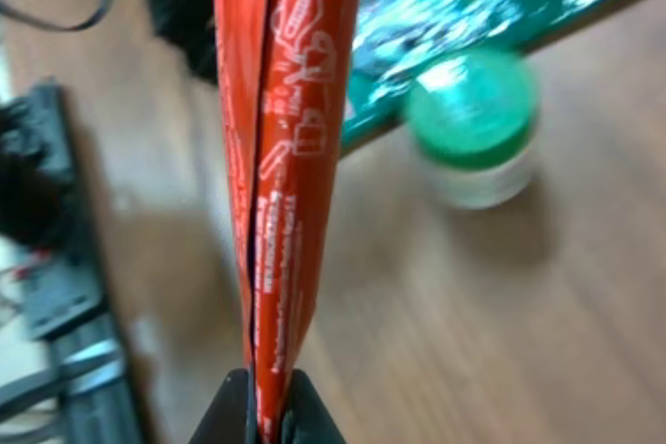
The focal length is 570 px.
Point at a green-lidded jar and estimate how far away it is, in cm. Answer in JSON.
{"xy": [473, 106], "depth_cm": 29.4}
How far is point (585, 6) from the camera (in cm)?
37.0
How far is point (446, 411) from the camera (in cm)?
31.9
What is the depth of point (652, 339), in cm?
29.6
